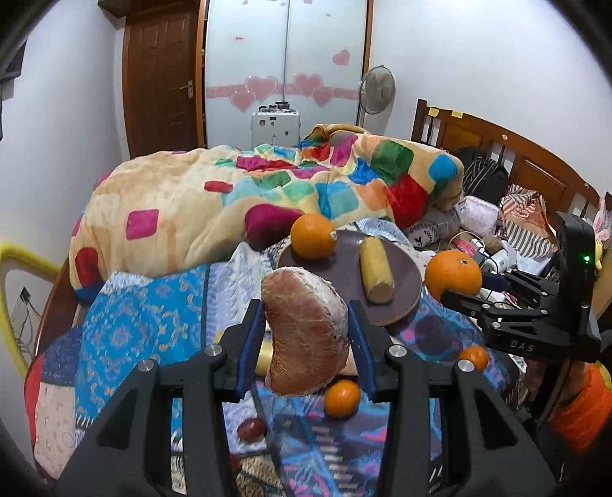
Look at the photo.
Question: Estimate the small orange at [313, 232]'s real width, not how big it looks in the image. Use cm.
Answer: About 6.3cm across.

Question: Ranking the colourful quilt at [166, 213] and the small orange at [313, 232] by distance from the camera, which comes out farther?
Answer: The colourful quilt.

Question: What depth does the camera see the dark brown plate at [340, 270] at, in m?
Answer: Looks like 0.325m.

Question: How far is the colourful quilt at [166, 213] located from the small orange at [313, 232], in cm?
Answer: roughly 38.6cm

